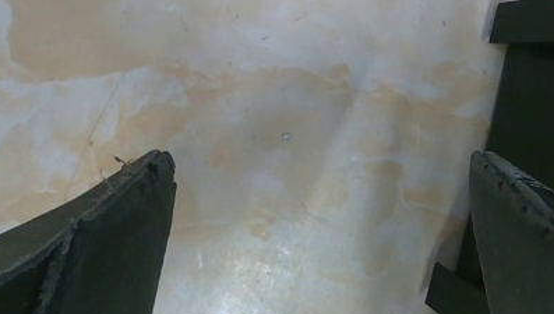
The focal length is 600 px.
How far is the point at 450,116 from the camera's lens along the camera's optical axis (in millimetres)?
199

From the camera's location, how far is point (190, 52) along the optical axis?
17.0 centimetres

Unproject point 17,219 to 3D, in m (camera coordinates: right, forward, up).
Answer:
(-0.067, 0.164, -0.016)

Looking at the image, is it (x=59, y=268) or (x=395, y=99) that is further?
(x=395, y=99)

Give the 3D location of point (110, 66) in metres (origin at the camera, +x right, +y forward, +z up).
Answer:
(-0.045, 0.164, 0.025)

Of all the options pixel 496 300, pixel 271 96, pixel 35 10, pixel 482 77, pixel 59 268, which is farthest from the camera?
pixel 482 77

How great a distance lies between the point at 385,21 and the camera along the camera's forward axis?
0.186 meters

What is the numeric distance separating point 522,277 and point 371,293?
3.68 inches

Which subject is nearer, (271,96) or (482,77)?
(271,96)

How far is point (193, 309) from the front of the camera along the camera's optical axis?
18.3 cm

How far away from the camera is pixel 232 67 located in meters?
0.174

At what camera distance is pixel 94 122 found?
166 mm

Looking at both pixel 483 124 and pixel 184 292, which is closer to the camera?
pixel 184 292

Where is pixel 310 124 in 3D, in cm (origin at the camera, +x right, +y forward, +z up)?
(1.0, 18.4, 1.0)

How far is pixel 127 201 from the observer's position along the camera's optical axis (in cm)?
12.0

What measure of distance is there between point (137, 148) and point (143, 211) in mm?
45

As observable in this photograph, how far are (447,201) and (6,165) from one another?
13.5cm

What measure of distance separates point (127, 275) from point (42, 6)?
0.256 feet

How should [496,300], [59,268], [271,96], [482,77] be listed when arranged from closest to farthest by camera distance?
1. [59,268]
2. [496,300]
3. [271,96]
4. [482,77]

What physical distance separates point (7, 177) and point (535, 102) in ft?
0.488

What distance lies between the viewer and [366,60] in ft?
0.612

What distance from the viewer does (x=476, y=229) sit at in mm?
143

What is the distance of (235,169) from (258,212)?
1.5 centimetres
